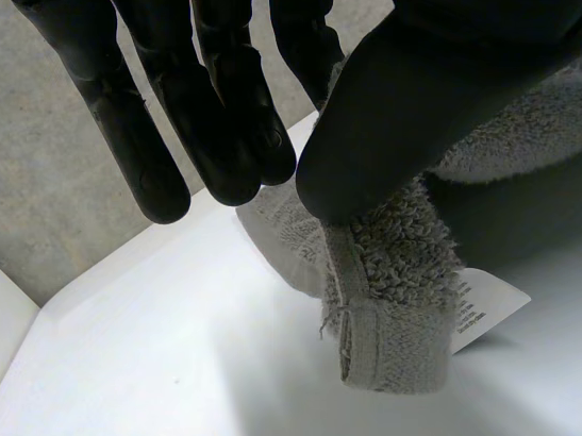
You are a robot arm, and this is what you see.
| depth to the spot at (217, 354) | 10.0 in |
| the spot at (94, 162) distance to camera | 24.3 in |
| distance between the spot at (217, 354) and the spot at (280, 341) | 1.9 in |
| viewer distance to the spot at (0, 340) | 19.7 in |
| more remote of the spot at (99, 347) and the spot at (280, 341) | the spot at (99, 347) |
